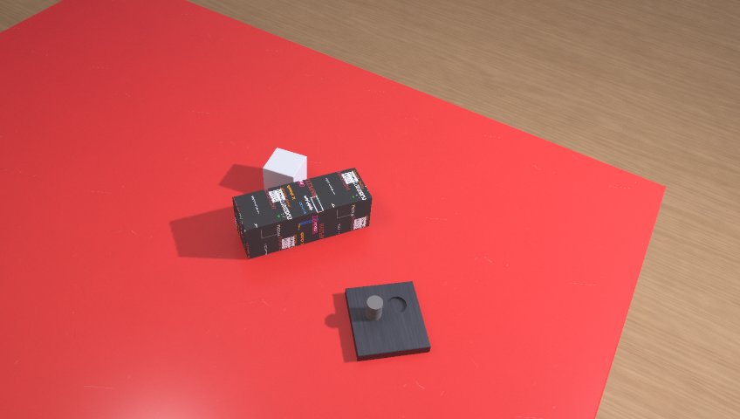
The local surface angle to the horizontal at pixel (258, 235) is 90°.
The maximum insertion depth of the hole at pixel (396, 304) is 3 millimetres.
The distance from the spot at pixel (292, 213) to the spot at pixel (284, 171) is 81 millimetres.
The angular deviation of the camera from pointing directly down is 42°.
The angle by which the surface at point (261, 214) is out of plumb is 90°.
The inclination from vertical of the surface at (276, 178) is 0°.
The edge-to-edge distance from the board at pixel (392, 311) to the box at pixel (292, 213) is 83 millimetres.
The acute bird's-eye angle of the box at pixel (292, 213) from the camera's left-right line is 23°.
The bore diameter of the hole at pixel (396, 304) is 21 millimetres.
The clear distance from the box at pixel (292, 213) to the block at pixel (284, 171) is 19 millimetres.
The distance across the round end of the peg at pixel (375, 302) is 17 millimetres.
